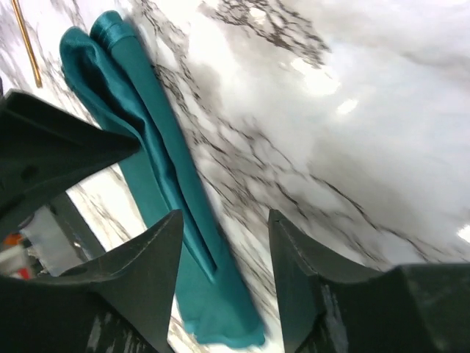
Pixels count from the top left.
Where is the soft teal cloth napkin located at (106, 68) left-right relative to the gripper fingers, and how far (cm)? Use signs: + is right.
-7.5
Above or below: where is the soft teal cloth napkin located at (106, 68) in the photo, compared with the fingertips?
above
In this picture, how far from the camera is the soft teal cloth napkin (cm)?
18.0
